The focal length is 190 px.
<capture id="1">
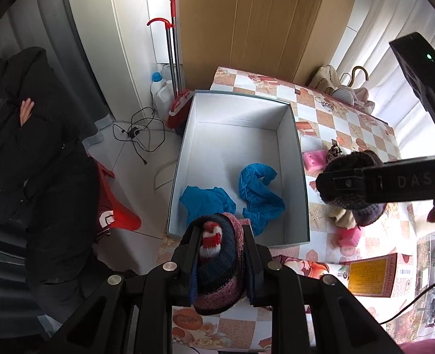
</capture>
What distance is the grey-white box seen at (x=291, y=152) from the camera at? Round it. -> approximately 33 cm
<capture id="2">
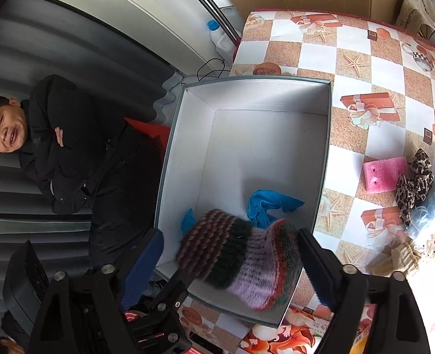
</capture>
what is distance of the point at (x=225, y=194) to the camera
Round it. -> approximately 31 cm
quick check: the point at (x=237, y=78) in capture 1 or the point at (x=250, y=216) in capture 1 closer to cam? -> the point at (x=250, y=216) in capture 1
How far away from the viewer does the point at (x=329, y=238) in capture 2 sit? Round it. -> approximately 22 cm
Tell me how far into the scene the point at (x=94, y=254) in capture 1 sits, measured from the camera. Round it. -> approximately 44 cm
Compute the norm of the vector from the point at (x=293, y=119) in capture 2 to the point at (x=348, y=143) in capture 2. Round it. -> approximately 9 cm
